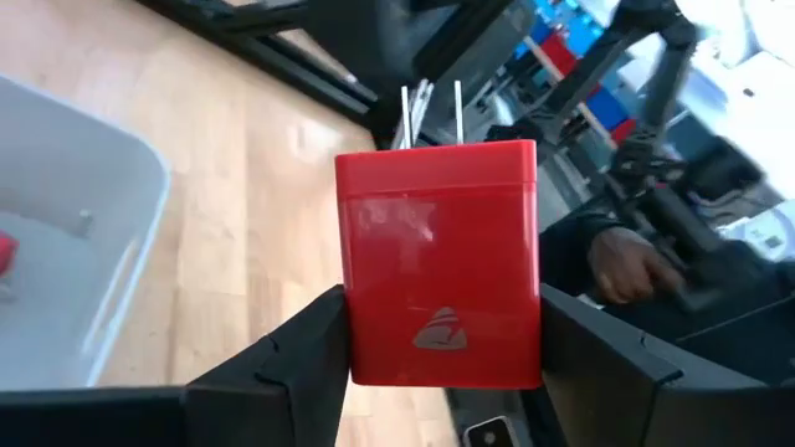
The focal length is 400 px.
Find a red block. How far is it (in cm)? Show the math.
Location: (437, 260)
Edge pixels: (435, 147), (443, 386)
Size in pixels = √((443 - 435)² + (386 - 147)²) = 239 px
Real size ≈ 5.6 cm
Distance = focal length · real size / size in pixels = 400 · 5.6 / 239 = 9.4 cm
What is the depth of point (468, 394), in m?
0.366
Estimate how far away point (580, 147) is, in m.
3.349
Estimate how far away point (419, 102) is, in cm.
52.4
